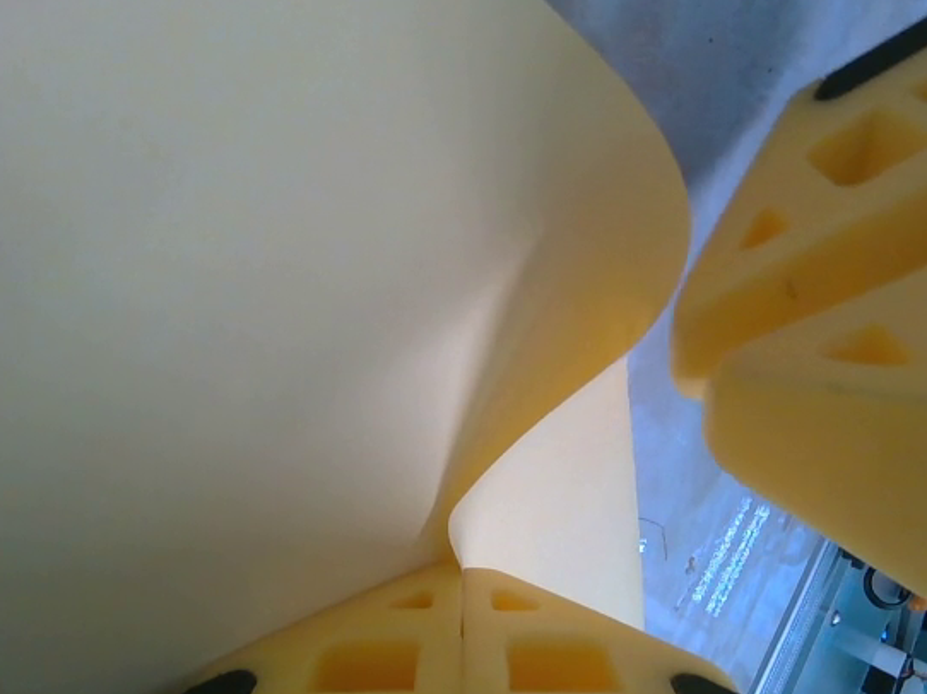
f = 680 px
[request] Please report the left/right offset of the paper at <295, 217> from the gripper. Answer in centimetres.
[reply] 1.5 centimetres to the left
